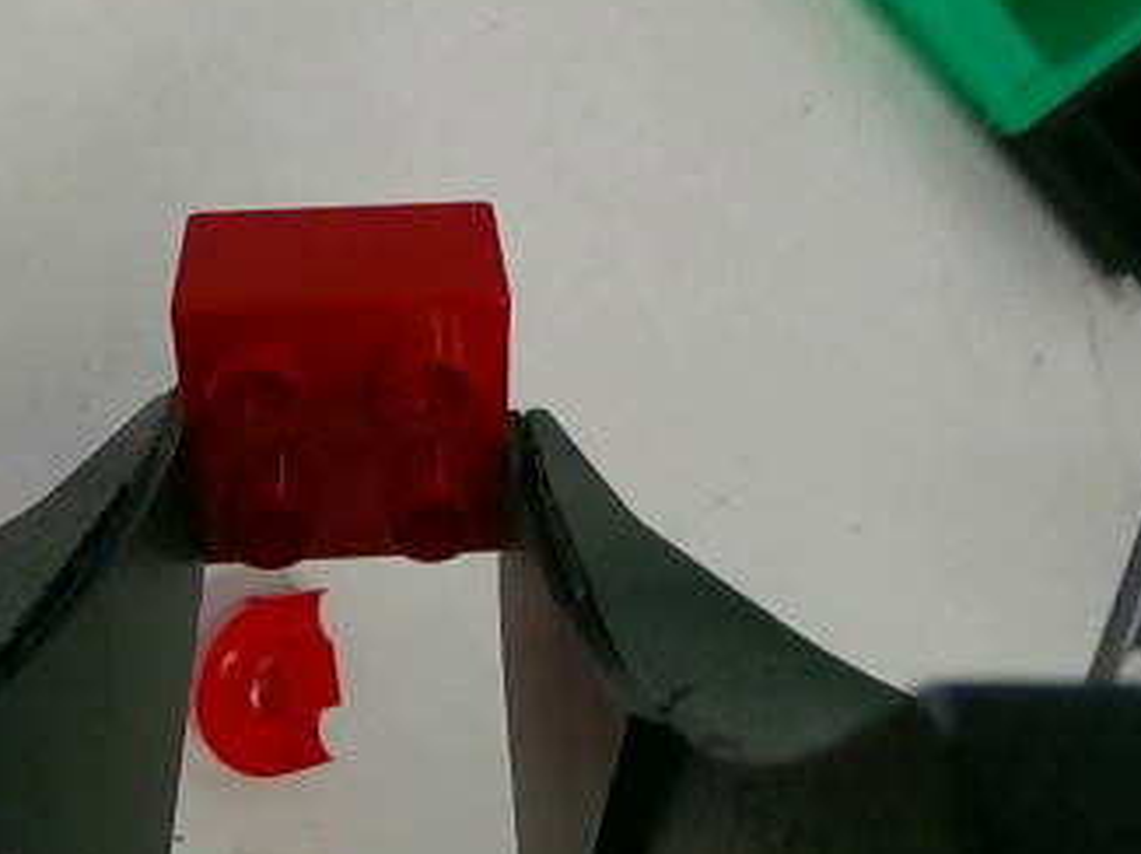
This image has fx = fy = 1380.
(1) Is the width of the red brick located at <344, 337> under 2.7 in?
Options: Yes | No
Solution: Yes
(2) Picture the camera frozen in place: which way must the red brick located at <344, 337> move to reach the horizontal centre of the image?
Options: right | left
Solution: right
